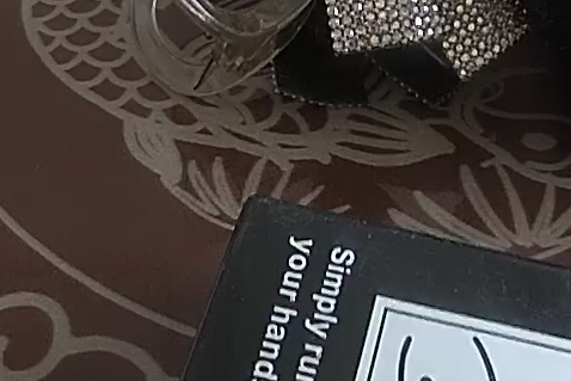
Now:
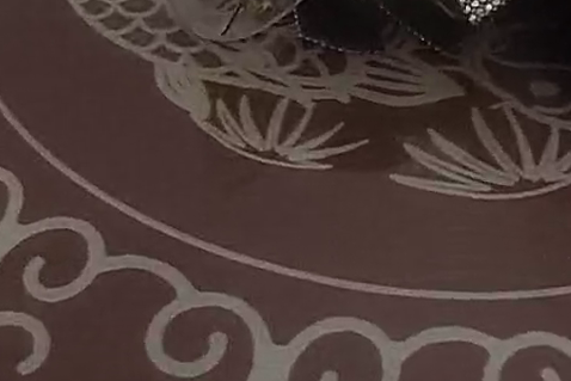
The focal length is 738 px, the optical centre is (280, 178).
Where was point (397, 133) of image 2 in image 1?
[381, 197]
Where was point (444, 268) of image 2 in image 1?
hidden
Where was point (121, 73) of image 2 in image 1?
[88, 131]
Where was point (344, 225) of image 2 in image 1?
hidden
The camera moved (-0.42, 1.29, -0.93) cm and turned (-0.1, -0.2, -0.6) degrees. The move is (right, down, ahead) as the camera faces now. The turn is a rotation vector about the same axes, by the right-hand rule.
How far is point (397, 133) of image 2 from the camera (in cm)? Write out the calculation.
Match in image 1: (381, 197)
Lens distortion: small
With the camera's turn undone = (381, 197) rotated by (0.1, 0.2, 0.6) degrees = (383, 197)
Parallax in y = 197 - 133 = 64 px
Pixels from centre = 197 - 178 = 19 px
Depth = (focal length * move down - pixels from centre * move ahead) / parallax = (738 * 1.29 - 19 * (-0.93)) / 64 = (952.02 - (-17.67)) / 64 = 969.69 / 64 = 15.2 cm
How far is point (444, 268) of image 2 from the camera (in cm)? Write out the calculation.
Match in image 1: hidden, so can't triangulate
Depth by eye ≈ 13.2 cm
